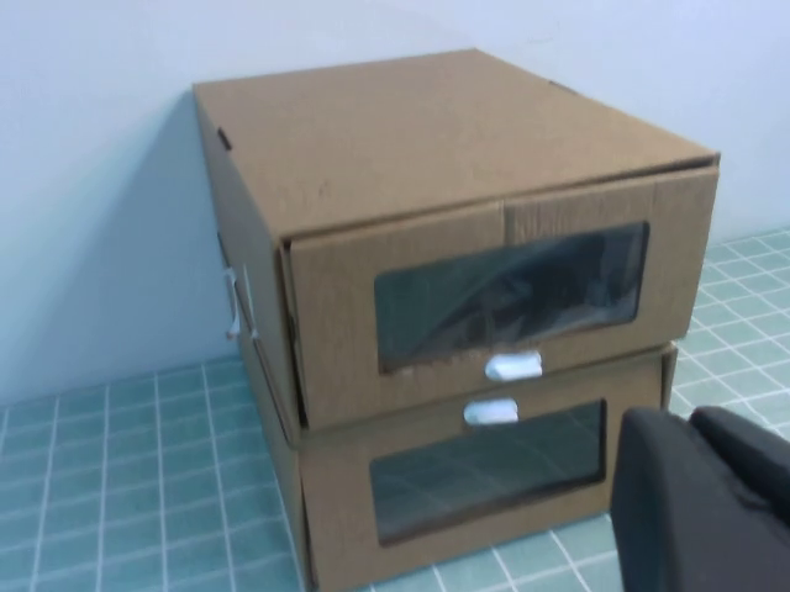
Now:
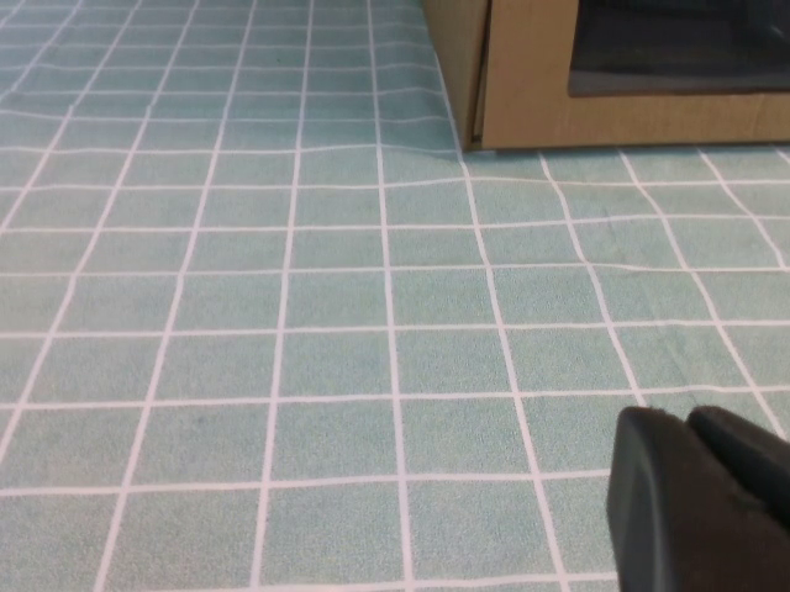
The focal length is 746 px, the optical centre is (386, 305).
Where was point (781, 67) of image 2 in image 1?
[534, 481]
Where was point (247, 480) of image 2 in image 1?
out of view
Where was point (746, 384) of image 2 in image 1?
out of view
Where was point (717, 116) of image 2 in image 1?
[497, 526]
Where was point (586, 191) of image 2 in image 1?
out of view
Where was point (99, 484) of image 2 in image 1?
out of view
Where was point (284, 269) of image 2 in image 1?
out of view
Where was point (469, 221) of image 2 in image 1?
out of view
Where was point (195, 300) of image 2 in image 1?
out of view
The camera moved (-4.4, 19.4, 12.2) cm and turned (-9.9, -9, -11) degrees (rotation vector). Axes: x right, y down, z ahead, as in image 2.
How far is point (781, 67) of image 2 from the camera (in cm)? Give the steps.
In image 1: (534, 481)
Lens distortion: small
Without the rotation = (534, 481) rotated by (9.9, 9, 11) degrees = (629, 390)
Disparity in y = 390 − 67 = 323 px
Pixels from centre = 390 − 305 = 85 px
Depth = (focal length × move down − pixels from centre × move ahead) ÷ disparity = (746 × 19.4 − 85 × 12.2) ÷ 323 = (14472.4 − 1037) ÷ 323 = 13435.4 ÷ 323 = 41.6 cm
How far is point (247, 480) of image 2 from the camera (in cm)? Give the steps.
In image 1: out of view, so can't triangulate
Depth ≈ 26.0 cm
